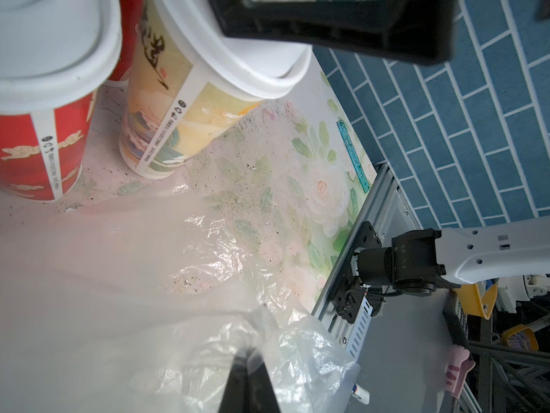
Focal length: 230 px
Q: What's the depth of pixel (282, 186) in this frame?
A: around 38.8 cm
Q: Camera distance of pixel (501, 16)?
A: around 44.0 cm
Q: Estimate depth: pixel (437, 125).
A: around 57.2 cm
Q: Measured from the camera, is pixel (367, 261) farther than pixel (199, 220)?
A: yep
Q: need distance pixel (91, 50) to pixel (282, 186)
A: around 31.6 cm
Q: is pixel (91, 50) nearer to camera compared to pixel (402, 168)
A: yep
Q: distance from pixel (367, 261) to pixel (199, 220)?
A: around 32.6 cm
Q: Please compute the straight-line distance between pixel (501, 16) and pixel (437, 125).
A: around 17.7 cm
